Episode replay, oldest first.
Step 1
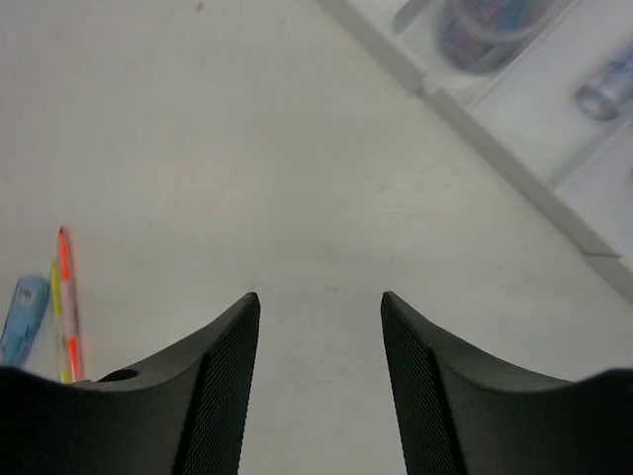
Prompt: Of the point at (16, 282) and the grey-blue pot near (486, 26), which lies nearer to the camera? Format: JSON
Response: {"answer": "grey-blue pot near (486, 26)"}

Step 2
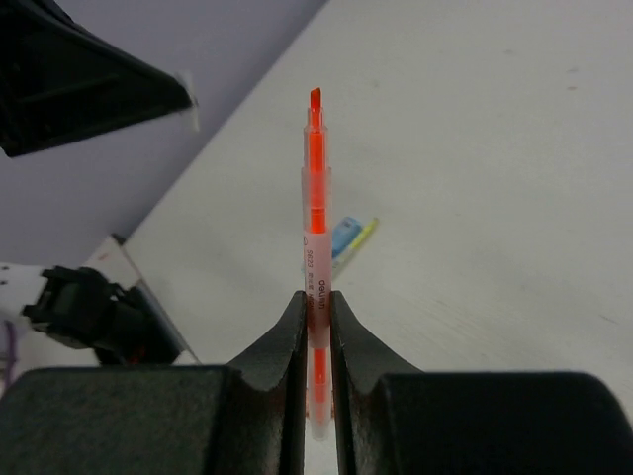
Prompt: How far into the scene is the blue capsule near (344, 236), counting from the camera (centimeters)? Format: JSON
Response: {"answer_cm": 44.5}

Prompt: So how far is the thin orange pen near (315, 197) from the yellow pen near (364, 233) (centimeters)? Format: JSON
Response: {"answer_cm": 32.4}

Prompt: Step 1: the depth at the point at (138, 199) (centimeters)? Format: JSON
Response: {"answer_cm": 32.3}

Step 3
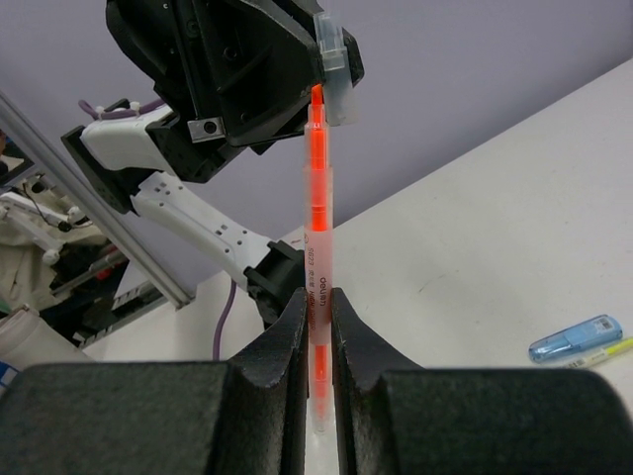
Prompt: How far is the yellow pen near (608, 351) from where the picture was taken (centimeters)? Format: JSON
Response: {"answer_cm": 36.3}

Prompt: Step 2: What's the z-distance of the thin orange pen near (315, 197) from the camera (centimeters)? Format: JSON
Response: {"answer_cm": 12.2}

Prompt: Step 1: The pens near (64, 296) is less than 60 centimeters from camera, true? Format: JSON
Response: {"answer": true}

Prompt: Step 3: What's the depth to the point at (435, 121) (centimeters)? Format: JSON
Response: {"answer_cm": 75.4}

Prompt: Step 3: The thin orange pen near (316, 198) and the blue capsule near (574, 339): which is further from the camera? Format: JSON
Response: {"answer": "blue capsule"}

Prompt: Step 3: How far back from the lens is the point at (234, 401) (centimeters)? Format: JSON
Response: {"answer_cm": 4.1}

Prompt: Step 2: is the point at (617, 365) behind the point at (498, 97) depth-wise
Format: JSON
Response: {"answer": false}

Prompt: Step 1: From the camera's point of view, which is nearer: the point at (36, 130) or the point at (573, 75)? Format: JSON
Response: {"answer": "point at (573, 75)"}

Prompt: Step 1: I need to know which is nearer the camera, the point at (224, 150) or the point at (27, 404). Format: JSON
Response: {"answer": "point at (27, 404)"}

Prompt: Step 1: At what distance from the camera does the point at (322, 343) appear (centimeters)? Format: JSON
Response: {"answer_cm": 30.8}

